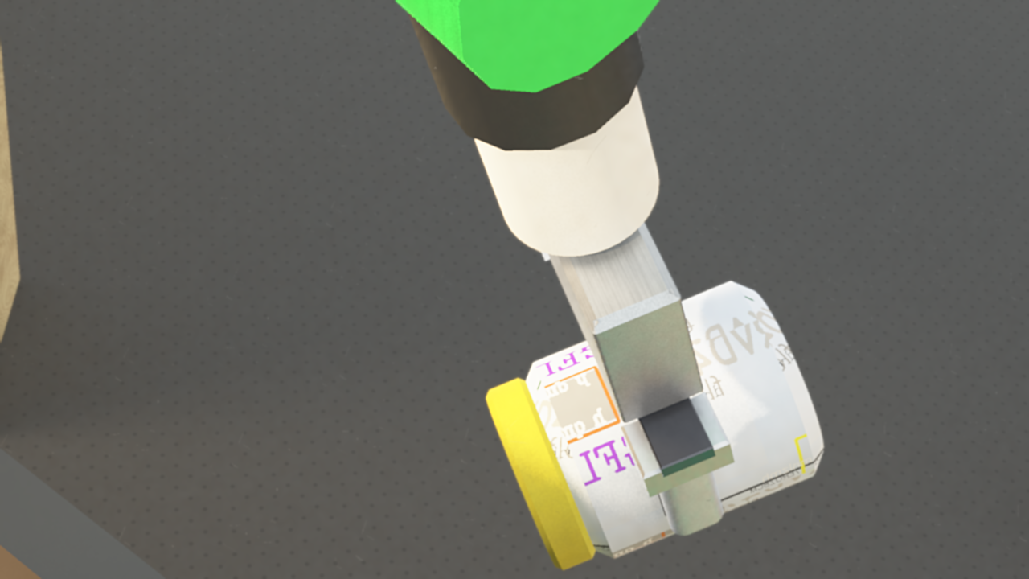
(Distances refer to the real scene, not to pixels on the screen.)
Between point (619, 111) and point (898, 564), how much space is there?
153.8cm

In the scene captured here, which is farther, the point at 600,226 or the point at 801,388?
the point at 801,388

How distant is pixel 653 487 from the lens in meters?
0.521

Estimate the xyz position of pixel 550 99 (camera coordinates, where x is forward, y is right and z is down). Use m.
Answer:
(0.423, 0.009, -0.046)

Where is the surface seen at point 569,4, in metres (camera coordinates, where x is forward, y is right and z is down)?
(0.385, 0.012, -0.063)

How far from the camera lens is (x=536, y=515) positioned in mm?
578

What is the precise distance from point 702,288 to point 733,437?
1.579m

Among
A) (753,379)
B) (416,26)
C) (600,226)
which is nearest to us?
(416,26)

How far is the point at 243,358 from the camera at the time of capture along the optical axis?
1958mm

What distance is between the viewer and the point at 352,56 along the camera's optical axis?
7.754 feet

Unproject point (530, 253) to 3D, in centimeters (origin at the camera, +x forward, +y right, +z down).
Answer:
(214.4, 1.9, -4.4)

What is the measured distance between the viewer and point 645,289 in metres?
0.477

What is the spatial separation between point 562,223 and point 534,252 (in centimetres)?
167.6

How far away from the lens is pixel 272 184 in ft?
7.100

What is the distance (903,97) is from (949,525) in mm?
766

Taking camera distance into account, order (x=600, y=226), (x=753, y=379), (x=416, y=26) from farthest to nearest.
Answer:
(x=753, y=379), (x=600, y=226), (x=416, y=26)

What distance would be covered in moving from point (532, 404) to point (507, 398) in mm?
10

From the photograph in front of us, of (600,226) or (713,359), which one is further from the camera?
(713,359)

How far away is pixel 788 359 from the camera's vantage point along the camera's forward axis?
0.579m

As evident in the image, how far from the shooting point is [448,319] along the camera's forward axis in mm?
2046

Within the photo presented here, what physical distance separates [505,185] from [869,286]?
178.2cm

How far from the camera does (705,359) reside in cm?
57.8
